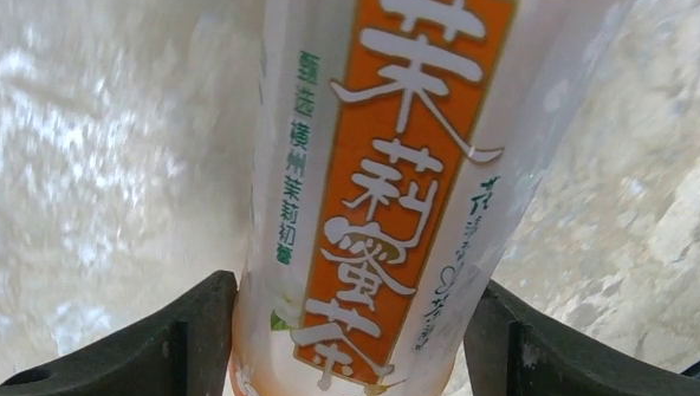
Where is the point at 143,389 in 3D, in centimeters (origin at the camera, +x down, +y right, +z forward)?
(3.1, -3.3, 8.0)

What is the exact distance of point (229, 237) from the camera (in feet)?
0.532

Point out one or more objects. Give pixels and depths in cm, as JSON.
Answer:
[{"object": "orange-labelled bottle", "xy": [376, 232], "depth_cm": 8.9}]

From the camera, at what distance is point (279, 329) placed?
10.7 centimetres

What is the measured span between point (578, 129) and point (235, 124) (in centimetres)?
10.1

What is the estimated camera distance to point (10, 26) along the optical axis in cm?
11.6

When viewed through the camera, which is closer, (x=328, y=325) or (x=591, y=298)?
(x=328, y=325)

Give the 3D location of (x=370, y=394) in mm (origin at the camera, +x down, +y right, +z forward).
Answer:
(44, 5, 111)

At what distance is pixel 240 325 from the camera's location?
0.399ft

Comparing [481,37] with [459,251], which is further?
[459,251]

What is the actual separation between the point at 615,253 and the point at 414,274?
0.136 m

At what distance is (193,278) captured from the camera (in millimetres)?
171

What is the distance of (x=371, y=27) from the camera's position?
0.071 metres

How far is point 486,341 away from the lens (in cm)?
11.8

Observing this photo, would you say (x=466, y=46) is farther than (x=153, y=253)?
No

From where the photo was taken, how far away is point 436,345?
107 mm

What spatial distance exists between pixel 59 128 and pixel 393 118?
9.8 cm

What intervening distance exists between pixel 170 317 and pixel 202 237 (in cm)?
5.7
